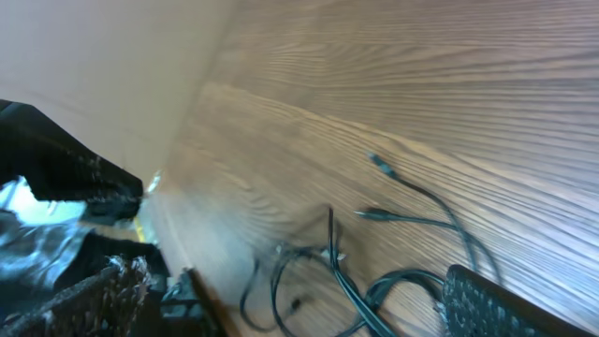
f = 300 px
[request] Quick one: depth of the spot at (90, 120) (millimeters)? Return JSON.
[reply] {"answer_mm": 778}
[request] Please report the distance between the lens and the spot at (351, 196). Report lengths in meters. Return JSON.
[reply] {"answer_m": 0.385}
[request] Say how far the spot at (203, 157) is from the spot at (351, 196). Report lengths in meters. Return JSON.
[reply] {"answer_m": 0.455}
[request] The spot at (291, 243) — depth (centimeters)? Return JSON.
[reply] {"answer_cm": 43.1}
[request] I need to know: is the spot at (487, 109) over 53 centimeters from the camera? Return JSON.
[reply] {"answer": false}
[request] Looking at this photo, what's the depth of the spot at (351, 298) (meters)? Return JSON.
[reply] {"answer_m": 0.326}
